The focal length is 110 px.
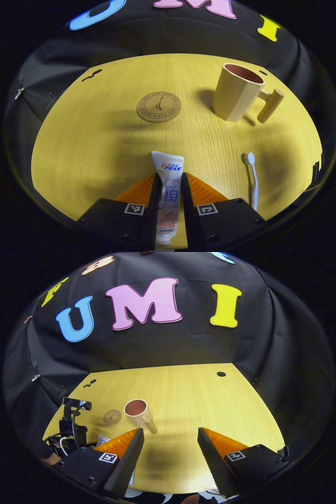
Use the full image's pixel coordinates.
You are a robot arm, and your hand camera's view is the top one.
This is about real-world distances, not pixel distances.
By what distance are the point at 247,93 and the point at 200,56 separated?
1.407 ft

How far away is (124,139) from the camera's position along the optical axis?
188mm

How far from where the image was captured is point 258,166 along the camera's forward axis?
0.466ft

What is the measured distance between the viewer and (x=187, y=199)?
7.8cm

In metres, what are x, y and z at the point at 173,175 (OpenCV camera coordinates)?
(0.006, 0.066, 0.121)

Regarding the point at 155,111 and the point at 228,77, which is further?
the point at 155,111

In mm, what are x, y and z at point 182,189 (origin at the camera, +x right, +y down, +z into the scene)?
(15, 76, 101)

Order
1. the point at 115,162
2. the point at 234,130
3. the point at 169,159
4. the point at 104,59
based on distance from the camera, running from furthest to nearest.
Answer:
the point at 104,59, the point at 234,130, the point at 115,162, the point at 169,159

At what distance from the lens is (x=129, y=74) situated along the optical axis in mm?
330

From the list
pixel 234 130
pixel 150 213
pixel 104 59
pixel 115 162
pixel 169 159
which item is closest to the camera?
pixel 150 213

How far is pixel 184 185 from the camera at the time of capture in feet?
0.35

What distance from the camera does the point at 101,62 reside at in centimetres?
44.4

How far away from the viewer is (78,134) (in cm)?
19.6

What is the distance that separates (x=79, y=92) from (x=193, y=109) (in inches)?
15.97

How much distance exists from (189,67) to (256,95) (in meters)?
0.29

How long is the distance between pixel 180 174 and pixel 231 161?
95 millimetres

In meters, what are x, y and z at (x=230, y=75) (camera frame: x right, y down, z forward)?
(0.090, -0.085, 0.130)

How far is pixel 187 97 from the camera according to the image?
0.25m

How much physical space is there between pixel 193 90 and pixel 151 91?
0.10 meters

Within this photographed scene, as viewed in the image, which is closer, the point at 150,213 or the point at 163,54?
the point at 150,213

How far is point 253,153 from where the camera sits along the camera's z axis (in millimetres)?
158

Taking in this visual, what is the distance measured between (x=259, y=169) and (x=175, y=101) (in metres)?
0.23

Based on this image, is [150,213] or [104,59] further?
[104,59]
